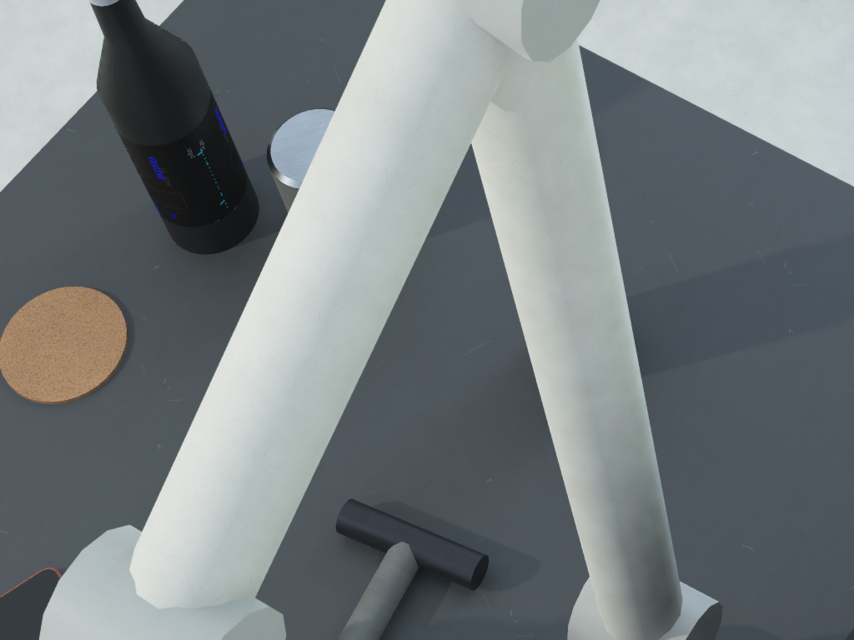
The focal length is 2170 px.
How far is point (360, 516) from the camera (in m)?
1.543
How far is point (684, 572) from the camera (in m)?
1.506
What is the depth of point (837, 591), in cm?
147.9
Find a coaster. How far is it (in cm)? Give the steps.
Position in the image: (63, 345)
Edge pixels: (7, 382), (118, 308)
Apparent span = sqrt((118 - 7)^2 + (382 - 308)^2) = 133 px
Real span ≈ 10.3 cm
Depth = focal length * real span / apparent span = 2170 * 10.3 / 133 = 168.1 cm
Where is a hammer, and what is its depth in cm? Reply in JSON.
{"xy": [400, 564], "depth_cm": 152.0}
